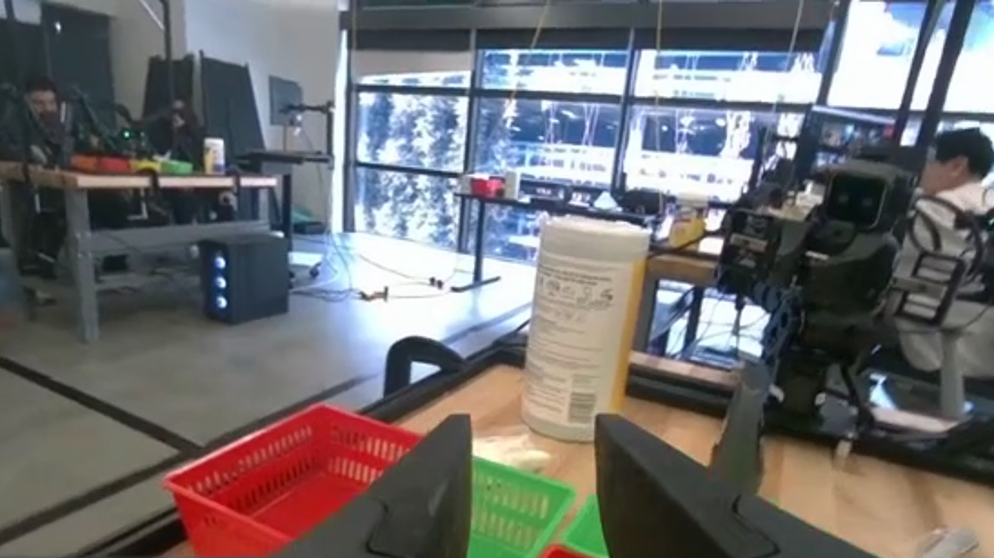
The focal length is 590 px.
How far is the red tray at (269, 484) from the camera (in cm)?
40.6
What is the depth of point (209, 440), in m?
2.251
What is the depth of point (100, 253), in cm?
316.0
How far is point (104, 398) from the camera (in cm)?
251.5
